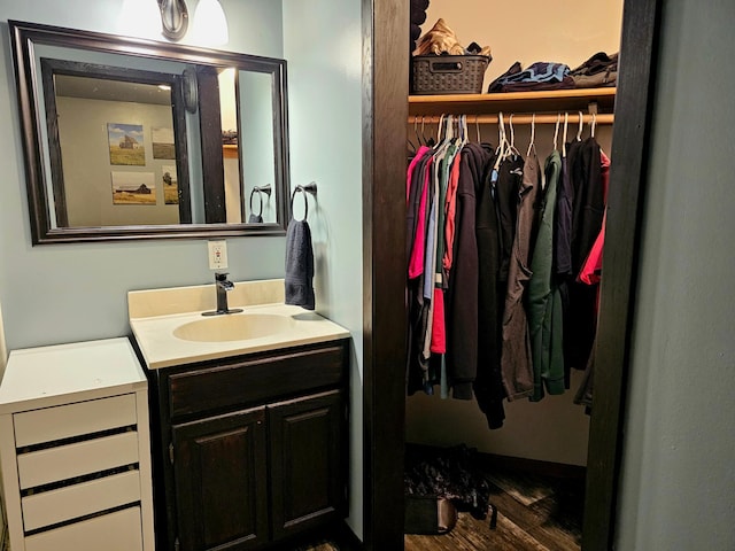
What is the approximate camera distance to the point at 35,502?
4.57 ft

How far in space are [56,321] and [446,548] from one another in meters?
1.75

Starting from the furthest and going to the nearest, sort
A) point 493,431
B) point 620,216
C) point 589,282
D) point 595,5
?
point 493,431, point 595,5, point 589,282, point 620,216

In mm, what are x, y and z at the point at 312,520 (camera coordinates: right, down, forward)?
(-204, 915, 1812)

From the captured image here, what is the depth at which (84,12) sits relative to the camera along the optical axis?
1.78 meters

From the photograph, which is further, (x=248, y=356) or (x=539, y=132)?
(x=539, y=132)

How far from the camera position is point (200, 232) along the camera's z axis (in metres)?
2.10

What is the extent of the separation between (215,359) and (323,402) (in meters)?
0.44

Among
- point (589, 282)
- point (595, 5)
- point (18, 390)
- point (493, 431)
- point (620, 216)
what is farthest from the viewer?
point (493, 431)

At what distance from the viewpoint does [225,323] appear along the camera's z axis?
206cm

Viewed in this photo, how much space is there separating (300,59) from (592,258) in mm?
1403

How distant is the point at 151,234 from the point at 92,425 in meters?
0.82

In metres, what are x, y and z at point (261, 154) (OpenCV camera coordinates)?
(-0.49, -0.55, 2.22)

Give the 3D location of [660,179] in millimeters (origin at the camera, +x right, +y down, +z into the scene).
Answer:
(505, -165, 835)

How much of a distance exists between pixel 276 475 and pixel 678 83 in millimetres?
1607

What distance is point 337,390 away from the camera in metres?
1.80

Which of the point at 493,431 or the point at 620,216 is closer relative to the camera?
the point at 620,216

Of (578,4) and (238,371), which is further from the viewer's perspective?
(578,4)

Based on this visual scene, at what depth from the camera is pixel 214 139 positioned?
2.11 metres

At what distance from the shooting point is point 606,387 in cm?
94

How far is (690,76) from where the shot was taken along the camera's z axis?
30.8 inches

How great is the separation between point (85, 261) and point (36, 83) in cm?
66

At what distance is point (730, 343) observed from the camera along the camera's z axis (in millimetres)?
740
